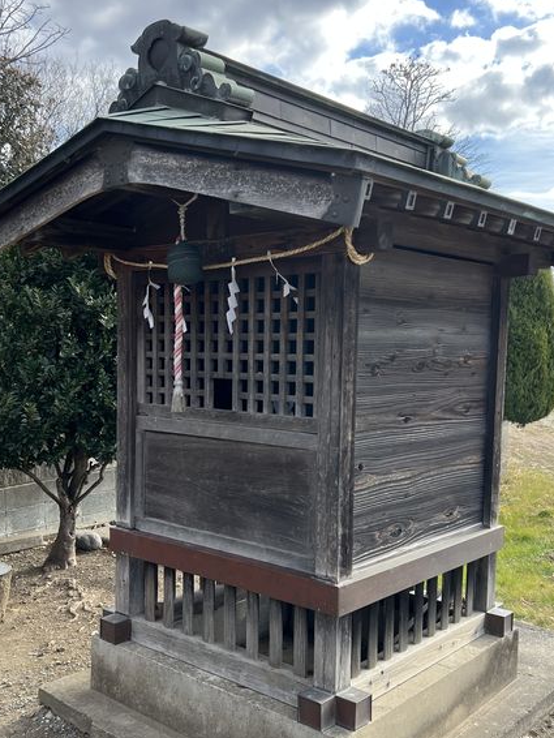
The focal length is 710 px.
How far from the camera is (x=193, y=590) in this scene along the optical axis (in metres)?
3.72

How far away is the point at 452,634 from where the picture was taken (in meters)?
3.94

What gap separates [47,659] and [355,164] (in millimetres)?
4137

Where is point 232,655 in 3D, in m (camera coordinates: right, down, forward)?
(-0.22, 1.44, 3.48)

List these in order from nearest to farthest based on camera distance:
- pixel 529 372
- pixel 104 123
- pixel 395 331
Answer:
1. pixel 104 123
2. pixel 395 331
3. pixel 529 372

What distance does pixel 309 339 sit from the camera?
3.29 m

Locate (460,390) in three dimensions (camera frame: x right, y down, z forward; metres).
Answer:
(1.01, 0.12, 3.94)

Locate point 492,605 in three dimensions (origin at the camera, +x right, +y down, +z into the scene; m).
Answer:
(1.31, 1.44, 4.27)

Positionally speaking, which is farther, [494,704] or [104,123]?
[494,704]

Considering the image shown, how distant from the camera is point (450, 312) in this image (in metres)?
3.82

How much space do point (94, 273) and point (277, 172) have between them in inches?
147

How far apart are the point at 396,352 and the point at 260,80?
5.41 ft

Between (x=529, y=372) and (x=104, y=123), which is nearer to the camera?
(x=104, y=123)

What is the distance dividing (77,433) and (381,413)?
3.62m

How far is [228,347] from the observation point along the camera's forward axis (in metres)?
3.67

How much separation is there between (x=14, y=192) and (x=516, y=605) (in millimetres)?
5340

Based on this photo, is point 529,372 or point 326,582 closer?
point 326,582

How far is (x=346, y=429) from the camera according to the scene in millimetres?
3116

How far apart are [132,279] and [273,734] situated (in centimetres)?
246

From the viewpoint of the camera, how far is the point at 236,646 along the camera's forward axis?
11.7 feet

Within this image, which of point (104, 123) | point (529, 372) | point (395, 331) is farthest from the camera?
point (529, 372)

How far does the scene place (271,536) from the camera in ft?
10.9

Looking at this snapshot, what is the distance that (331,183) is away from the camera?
2.52 metres
